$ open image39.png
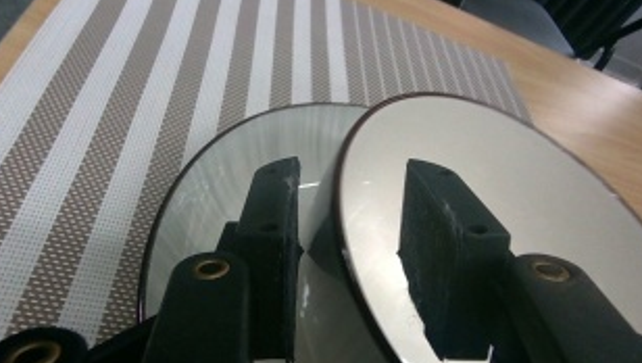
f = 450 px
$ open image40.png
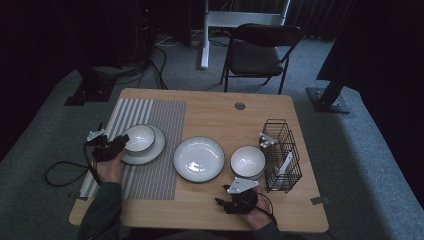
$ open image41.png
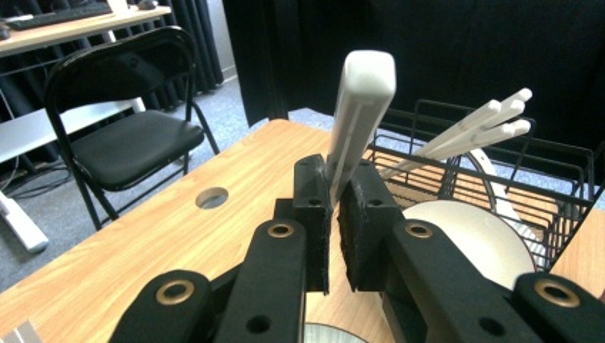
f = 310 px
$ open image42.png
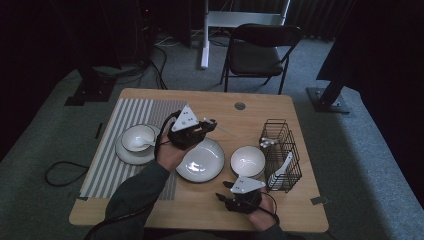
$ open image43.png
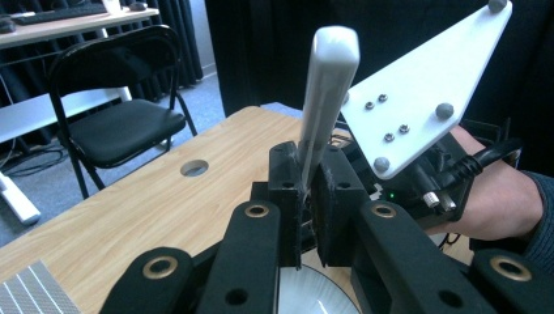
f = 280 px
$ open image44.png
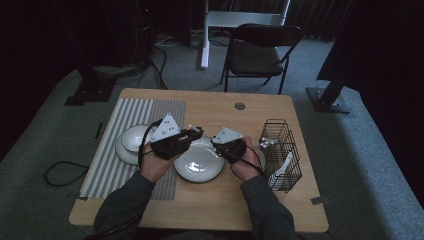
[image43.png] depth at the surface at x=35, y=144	66.9 inches
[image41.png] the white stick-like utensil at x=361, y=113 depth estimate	2.4 inches
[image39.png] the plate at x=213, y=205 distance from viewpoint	5.9 inches
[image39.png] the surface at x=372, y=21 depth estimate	12.8 inches
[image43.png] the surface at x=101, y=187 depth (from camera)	36.3 inches
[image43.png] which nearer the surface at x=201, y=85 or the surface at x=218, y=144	The surface at x=218, y=144
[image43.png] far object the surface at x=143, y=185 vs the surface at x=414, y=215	The surface at x=143, y=185
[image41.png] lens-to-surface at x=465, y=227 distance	10.5 inches
